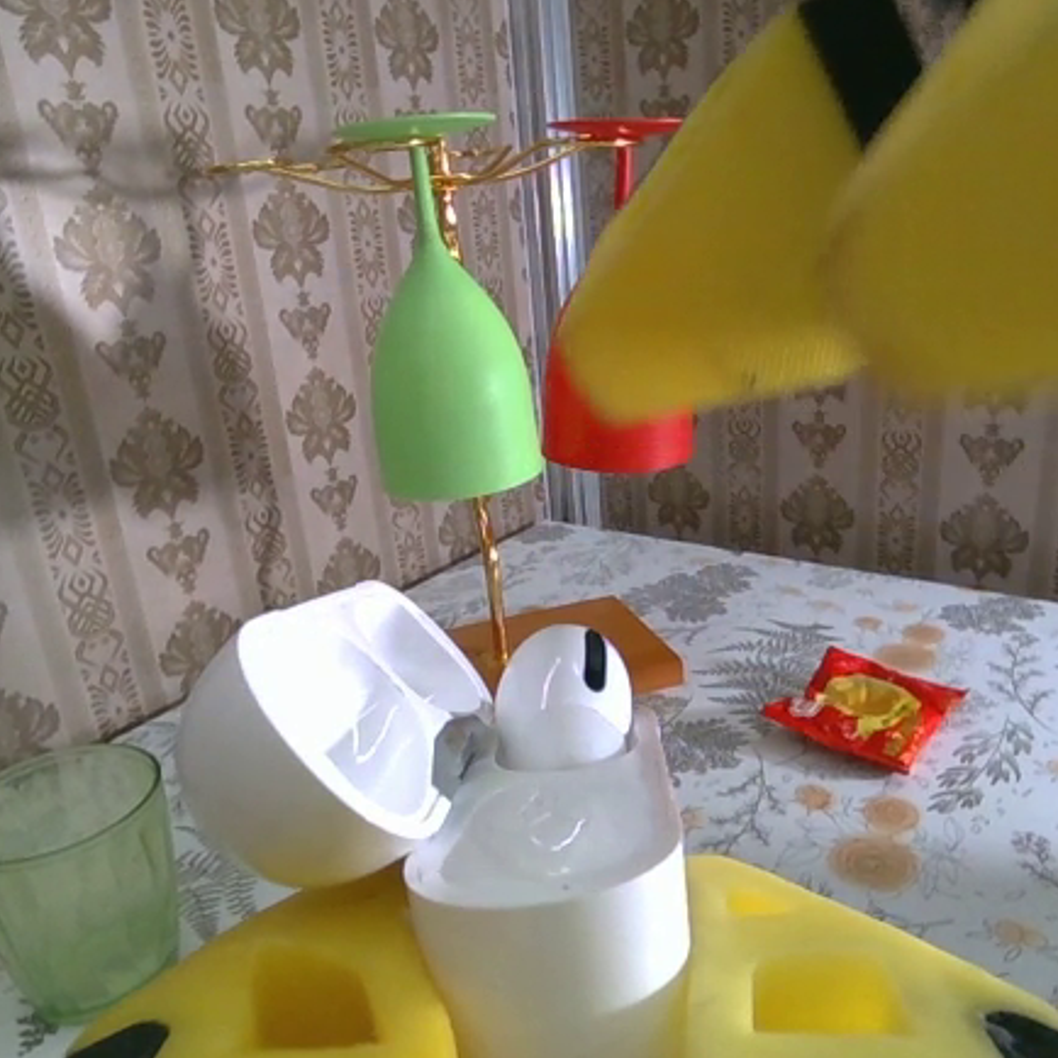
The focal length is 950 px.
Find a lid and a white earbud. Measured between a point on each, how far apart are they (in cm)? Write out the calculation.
Lid: at (315, 720), depth ≈ 6.9 cm
White earbud: at (564, 693), depth ≈ 9.3 cm
Gap across the image ≈ 1.8 cm
Depth gap = 9.3 − 6.9 = 2.4 cm
Total distance = √(gap across the image² + depth gap²) = √(1.8² + 2.4²) = 3.0 cm
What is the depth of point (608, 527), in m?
0.98
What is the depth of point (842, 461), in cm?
81.1
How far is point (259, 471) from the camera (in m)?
0.69
